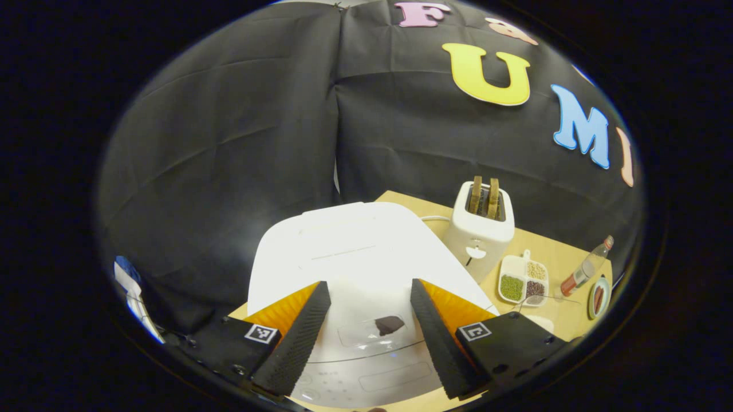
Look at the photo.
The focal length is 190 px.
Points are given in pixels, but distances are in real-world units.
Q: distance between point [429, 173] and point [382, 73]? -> 45.9 cm
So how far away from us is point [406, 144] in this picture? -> 60.4 cm
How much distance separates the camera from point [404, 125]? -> 56.4 cm
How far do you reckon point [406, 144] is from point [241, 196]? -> 60.8 cm
